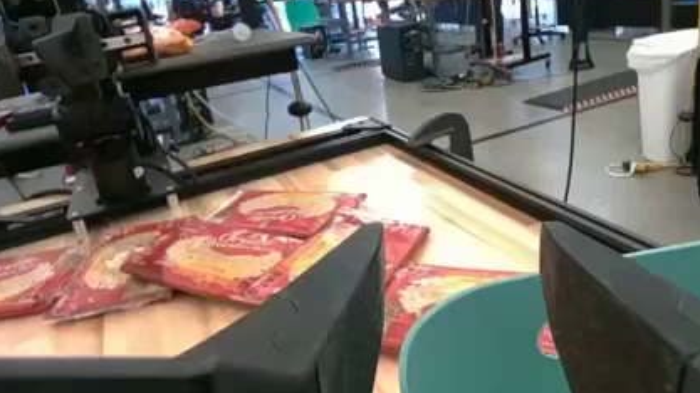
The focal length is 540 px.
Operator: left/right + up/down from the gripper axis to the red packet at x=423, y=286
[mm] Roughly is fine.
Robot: left 6, down 206
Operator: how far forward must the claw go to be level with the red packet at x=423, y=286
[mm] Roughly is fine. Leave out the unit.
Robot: 282
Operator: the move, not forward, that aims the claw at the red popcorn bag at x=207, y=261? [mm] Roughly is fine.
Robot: left 201, down 210
